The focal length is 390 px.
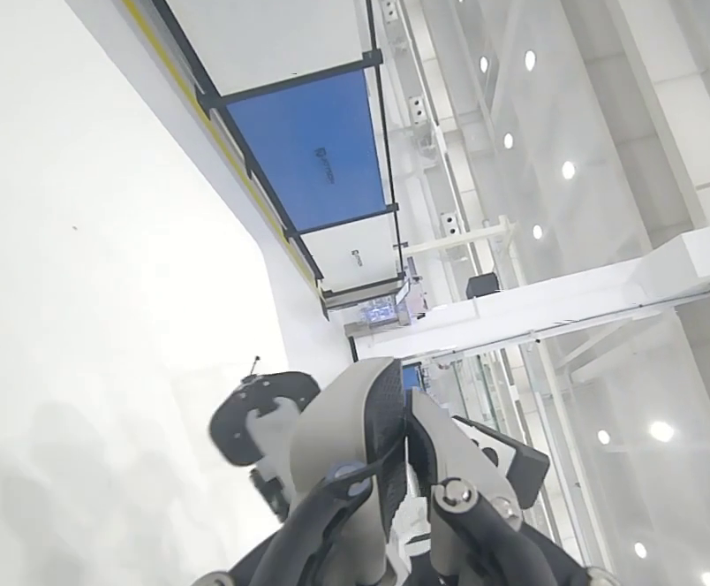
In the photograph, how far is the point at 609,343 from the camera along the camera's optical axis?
3576 millimetres

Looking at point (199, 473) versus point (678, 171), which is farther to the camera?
point (678, 171)

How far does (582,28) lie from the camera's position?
3680mm

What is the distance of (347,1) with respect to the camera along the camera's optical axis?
1566 millimetres

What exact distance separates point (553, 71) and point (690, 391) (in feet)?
10.297

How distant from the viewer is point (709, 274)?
96.09 inches

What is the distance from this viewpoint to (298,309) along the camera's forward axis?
2380mm

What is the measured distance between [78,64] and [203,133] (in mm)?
1536

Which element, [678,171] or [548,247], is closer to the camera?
[678,171]

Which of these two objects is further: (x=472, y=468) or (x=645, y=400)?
(x=645, y=400)

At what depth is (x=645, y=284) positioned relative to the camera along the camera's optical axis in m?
2.854

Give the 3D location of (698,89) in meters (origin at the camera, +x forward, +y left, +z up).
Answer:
(2.897, -2.464, 1.408)

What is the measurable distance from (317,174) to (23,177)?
6.319 feet

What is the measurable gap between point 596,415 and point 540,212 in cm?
226.9

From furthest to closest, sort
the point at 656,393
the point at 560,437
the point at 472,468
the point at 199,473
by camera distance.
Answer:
the point at 560,437, the point at 656,393, the point at 199,473, the point at 472,468

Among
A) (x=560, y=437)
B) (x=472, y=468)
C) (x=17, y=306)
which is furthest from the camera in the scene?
(x=560, y=437)

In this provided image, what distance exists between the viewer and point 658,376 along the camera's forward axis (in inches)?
120.71

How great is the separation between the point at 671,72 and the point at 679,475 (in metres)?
3.126

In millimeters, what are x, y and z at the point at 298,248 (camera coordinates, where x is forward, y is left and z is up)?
(2569, 327, 232)

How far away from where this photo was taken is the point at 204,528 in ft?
1.065

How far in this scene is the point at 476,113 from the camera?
511.5 cm

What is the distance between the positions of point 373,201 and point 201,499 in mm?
2144

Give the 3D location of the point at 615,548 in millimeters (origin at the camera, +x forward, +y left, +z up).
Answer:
(3487, -2782, -2711)
